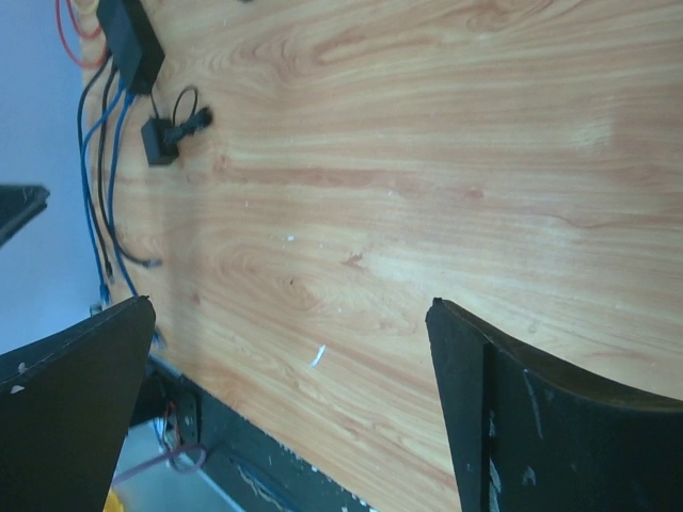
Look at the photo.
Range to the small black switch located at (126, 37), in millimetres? 521 millimetres
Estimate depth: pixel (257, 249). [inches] 17.3 inches
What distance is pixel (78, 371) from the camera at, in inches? 3.8 inches
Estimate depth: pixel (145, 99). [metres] 0.560 metres
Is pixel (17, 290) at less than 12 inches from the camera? no
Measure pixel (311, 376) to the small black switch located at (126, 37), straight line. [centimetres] 44.7 centimetres
